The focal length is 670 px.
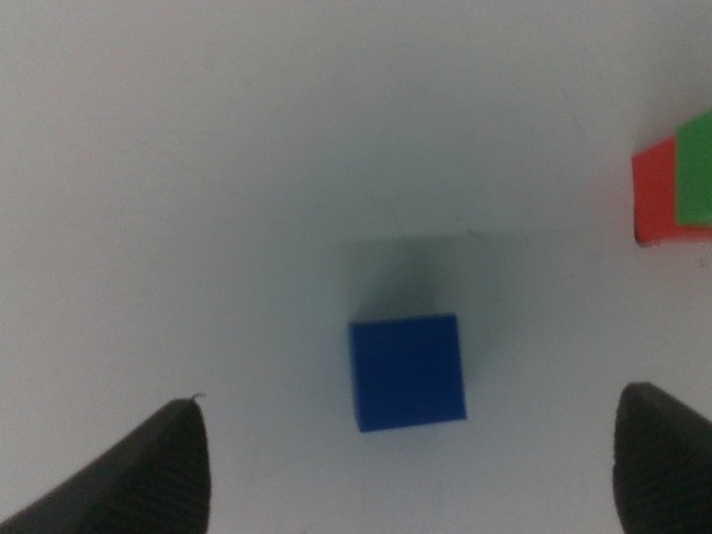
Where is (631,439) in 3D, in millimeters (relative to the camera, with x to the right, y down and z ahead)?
(45, 28, 108)

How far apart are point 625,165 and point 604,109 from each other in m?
0.03

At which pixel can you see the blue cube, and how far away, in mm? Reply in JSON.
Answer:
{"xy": [410, 370], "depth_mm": 301}

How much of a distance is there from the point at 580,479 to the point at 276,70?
0.27 m

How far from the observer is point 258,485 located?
0.35 meters

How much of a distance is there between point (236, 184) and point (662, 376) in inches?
9.83

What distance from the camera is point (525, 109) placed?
0.36m

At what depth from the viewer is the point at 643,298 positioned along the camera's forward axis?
14.07 inches

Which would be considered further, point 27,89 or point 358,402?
point 27,89

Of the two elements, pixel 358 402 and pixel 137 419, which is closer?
pixel 358 402

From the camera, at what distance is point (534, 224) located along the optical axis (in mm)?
359

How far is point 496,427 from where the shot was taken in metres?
0.35

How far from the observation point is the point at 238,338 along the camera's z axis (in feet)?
1.15

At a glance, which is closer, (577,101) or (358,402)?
(358,402)

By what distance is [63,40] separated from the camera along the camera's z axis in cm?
36.1

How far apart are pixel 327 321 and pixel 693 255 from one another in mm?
204

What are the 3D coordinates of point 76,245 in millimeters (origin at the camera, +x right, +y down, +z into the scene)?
(-141, -11, 352)

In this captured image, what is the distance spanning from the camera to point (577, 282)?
0.36 metres
